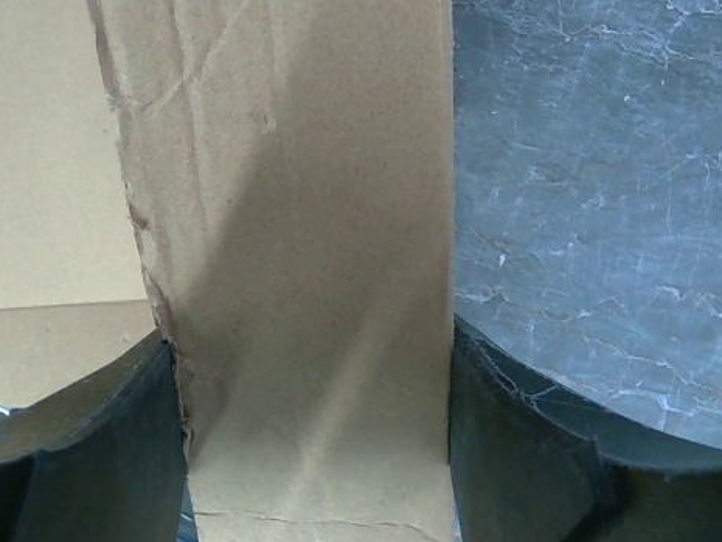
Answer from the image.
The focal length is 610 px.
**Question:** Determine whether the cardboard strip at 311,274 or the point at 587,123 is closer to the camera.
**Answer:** cardboard strip at 311,274

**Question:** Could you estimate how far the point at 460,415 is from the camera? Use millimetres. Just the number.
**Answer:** 127

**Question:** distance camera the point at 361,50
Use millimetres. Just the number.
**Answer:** 97

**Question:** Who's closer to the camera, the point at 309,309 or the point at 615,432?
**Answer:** point at 615,432

